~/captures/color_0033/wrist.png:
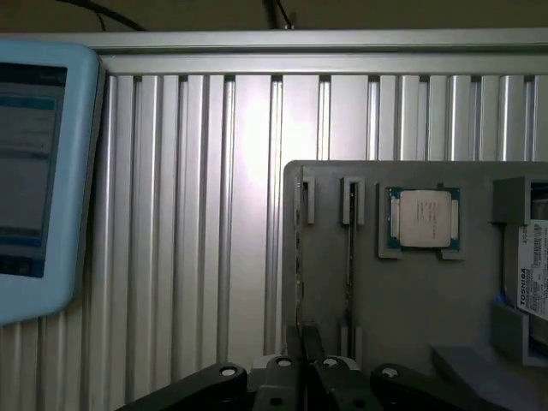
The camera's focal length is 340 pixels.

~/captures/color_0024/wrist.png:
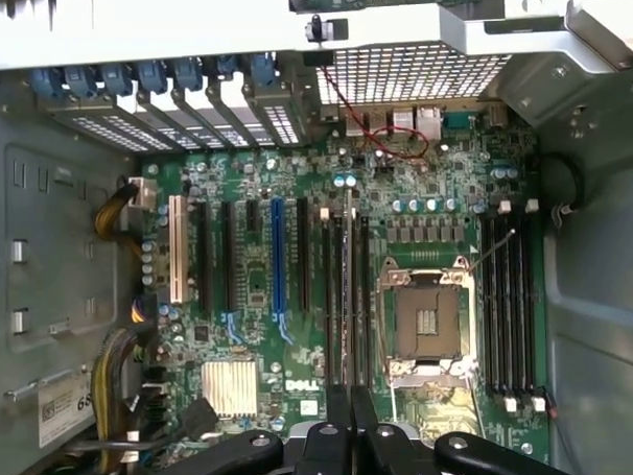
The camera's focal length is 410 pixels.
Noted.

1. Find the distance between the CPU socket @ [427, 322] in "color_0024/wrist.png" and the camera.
About 32.4 centimeters
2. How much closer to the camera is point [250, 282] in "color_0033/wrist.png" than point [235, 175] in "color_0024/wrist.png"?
6.2 centimeters
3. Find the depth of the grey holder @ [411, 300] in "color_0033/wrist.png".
About 26.3 centimeters
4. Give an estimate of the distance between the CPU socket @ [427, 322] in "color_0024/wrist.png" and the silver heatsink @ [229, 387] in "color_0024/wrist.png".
About 16.7 centimeters
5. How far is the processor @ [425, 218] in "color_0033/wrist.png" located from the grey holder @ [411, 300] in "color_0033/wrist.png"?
About 6.6 centimeters
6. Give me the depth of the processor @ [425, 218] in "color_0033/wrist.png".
About 24.9 centimeters
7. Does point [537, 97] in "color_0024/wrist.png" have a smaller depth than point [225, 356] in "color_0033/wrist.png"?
Yes
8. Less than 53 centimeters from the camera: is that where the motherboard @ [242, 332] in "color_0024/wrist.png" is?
Yes
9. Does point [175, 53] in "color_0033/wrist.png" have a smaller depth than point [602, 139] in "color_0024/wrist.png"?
No
